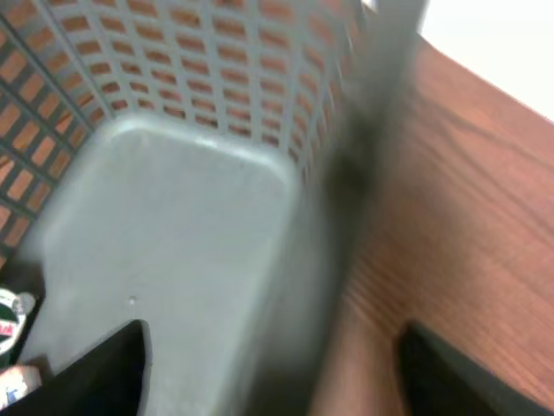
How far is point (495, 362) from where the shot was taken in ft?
1.161

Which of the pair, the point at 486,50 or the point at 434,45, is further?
the point at 434,45

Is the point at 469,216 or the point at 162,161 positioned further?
the point at 469,216

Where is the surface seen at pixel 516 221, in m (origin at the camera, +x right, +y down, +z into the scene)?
(0.260, 0.014, 0.409)

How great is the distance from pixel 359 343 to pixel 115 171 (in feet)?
0.951

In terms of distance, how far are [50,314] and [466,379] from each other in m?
0.319

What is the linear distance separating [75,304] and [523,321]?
41.7cm

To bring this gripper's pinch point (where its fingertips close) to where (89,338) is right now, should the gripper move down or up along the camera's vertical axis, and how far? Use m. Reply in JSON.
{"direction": "down", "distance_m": 0.072}

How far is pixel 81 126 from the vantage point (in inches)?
13.89

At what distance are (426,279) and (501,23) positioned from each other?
11.91 inches

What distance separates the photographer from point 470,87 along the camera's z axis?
47.6cm

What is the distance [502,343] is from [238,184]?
0.987 feet

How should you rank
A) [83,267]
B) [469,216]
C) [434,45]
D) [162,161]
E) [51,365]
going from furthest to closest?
[434,45] > [469,216] > [162,161] > [83,267] > [51,365]

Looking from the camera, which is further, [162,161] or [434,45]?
[434,45]

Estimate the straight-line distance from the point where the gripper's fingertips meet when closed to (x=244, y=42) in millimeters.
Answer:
231

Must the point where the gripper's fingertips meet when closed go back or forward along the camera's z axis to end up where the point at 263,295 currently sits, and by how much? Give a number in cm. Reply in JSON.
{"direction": "forward", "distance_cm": 25.4}

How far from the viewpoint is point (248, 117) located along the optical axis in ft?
1.144

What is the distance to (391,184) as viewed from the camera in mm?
420

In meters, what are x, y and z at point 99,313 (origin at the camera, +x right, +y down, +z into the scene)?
(-0.152, 0.090, 0.316)

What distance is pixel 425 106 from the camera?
462 mm

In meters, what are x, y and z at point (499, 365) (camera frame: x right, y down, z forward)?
(0.209, 0.148, 0.353)

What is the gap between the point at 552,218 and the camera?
0.411 m

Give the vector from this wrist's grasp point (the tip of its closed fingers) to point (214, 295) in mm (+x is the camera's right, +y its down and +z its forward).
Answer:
(-56, 47, 251)

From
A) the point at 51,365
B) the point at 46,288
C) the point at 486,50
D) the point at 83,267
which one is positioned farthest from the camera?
the point at 486,50

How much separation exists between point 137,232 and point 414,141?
1.062 feet

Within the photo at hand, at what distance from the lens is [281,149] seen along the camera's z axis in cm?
38.3

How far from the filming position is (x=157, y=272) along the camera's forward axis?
0.346 meters
